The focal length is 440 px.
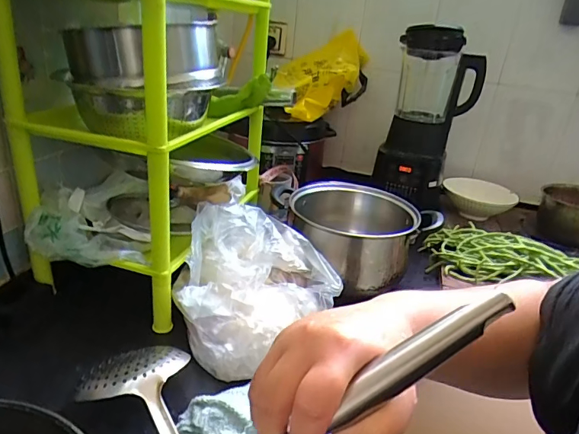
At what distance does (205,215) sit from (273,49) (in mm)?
852

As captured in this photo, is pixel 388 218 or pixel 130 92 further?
pixel 388 218

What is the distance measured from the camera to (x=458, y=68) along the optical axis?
3.478 ft

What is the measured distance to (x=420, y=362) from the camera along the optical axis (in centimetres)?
23.0

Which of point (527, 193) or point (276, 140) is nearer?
point (276, 140)

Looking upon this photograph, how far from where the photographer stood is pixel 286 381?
23.6 cm

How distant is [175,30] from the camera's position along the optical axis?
639mm

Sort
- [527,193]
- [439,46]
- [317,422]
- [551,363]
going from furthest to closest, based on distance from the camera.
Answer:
1. [527,193]
2. [439,46]
3. [551,363]
4. [317,422]

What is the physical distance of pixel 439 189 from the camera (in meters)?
1.15

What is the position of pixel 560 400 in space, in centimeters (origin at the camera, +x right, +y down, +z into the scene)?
(17.2, 11.7, 27.9)

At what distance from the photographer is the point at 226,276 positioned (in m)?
0.70

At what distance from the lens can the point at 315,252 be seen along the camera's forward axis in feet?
2.33

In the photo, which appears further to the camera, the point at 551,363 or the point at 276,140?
the point at 276,140

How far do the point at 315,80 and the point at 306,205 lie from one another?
34.4cm

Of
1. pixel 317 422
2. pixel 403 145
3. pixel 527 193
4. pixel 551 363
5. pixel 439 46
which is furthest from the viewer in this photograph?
pixel 527 193

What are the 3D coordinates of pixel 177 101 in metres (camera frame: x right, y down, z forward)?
(-0.169, -0.174, 0.658)

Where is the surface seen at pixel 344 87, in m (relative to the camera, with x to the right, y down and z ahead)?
(0.157, -0.367, 1.244)

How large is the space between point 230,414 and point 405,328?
0.32m

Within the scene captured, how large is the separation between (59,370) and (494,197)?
1169mm

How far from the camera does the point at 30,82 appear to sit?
0.70 metres

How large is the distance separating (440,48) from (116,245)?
825mm

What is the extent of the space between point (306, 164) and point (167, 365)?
961 mm

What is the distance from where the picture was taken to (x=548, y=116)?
1207 millimetres
